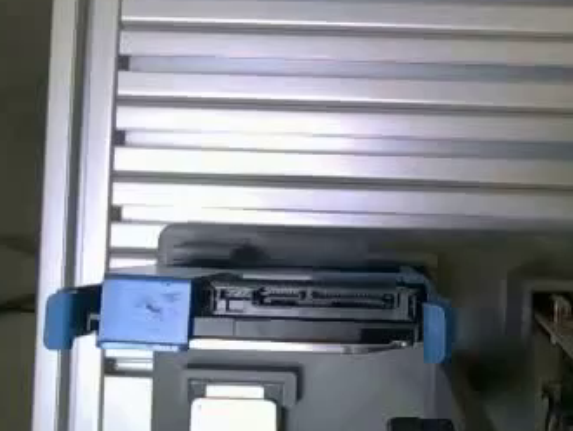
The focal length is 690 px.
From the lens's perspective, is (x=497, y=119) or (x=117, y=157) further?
(x=117, y=157)

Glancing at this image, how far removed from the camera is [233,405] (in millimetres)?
342

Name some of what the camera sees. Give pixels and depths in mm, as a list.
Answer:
- gpu [570, 404]: 284 mm
- chip [231, 430]: 342 mm

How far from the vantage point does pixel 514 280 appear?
0.335m

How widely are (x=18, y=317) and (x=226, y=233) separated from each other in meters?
1.025

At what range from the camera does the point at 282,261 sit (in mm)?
357

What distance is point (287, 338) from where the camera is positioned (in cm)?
20.2

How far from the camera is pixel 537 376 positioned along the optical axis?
0.329 meters

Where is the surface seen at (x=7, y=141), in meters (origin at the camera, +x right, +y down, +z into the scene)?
(-0.494, -0.134, 1.275)

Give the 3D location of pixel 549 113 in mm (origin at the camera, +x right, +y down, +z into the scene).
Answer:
(137, -53, 342)

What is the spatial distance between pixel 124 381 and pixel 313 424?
4.00 inches

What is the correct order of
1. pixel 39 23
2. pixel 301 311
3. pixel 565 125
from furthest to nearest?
1. pixel 39 23
2. pixel 565 125
3. pixel 301 311

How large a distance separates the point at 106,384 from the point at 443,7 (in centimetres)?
26.5

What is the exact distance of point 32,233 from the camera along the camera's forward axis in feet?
4.165

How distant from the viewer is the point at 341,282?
20.9 cm

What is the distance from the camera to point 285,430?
0.354 m

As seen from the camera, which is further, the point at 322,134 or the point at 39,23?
the point at 39,23

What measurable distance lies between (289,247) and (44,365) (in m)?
0.142
